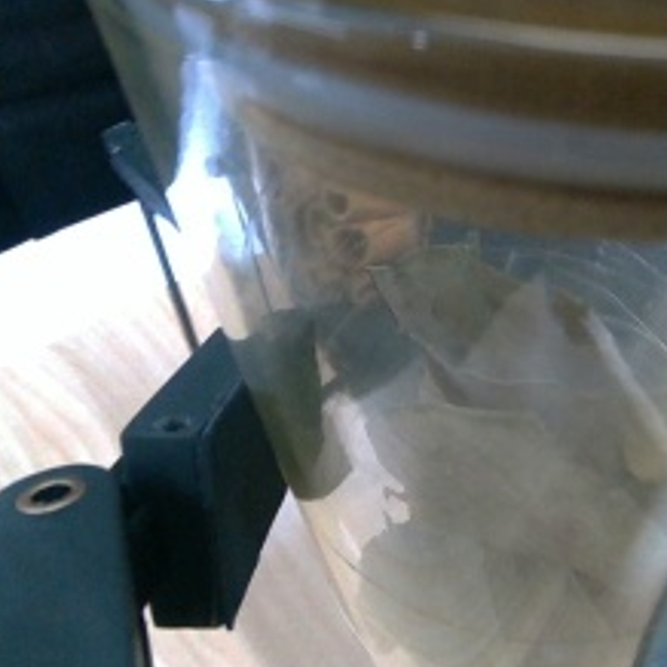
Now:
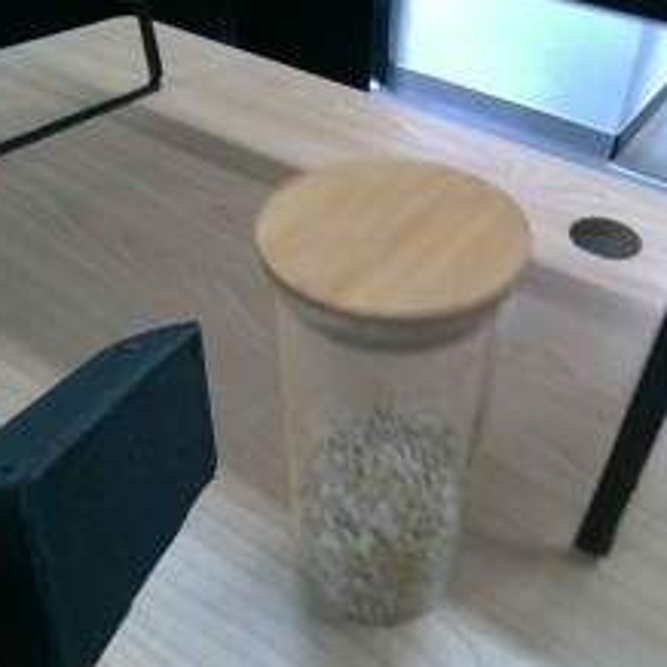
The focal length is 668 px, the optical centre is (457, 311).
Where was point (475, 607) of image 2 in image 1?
out of view
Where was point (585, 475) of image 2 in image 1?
out of view
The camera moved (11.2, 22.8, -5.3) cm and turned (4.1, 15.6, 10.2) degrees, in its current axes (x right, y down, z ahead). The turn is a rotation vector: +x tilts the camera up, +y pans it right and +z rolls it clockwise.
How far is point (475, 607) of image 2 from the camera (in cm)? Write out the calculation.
In image 1: out of view, so can't triangulate
Depth by eye: about 25.3 cm
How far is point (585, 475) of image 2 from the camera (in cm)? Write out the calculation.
In image 1: out of view, so can't triangulate
Depth by eye: about 30.4 cm
